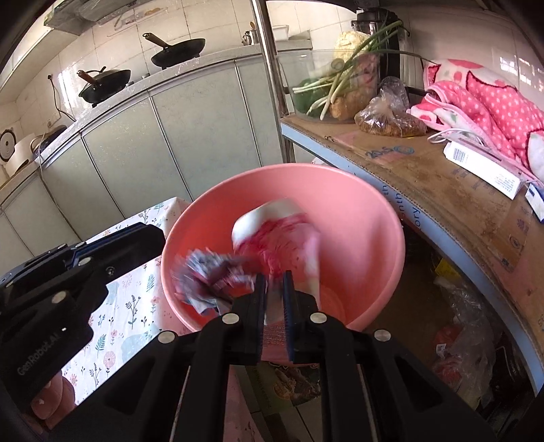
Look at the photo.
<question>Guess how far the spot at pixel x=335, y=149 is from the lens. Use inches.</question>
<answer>11.8 inches.</answer>
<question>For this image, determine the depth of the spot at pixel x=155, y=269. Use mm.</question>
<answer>209 millimetres.</answer>
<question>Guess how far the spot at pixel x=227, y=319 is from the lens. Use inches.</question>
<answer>3.0 inches.</answer>
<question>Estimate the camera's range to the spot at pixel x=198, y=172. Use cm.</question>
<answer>95.4 centimetres.</answer>
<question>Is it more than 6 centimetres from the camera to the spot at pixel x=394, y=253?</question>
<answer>Yes.</answer>
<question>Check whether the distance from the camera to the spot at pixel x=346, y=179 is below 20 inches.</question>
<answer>Yes.</answer>
